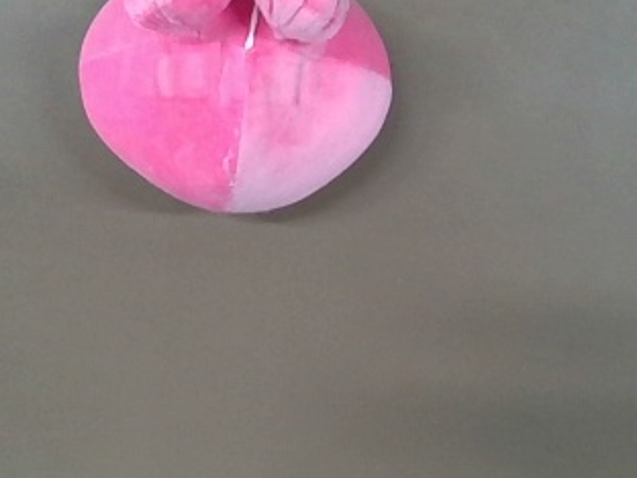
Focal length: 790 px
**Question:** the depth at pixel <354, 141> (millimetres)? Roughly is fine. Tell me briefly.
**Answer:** About 476 millimetres from the camera.

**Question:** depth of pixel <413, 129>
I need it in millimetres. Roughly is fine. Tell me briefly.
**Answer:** Roughly 562 millimetres from the viewpoint.

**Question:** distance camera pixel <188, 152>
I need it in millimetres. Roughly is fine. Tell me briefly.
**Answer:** 439 millimetres or so.

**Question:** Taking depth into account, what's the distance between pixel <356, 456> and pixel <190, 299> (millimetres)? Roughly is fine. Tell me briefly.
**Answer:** Approximately 173 millimetres.

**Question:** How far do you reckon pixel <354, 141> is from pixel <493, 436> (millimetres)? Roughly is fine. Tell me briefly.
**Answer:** About 267 millimetres.

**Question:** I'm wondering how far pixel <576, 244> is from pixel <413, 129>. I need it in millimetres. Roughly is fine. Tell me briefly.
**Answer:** ~146 millimetres

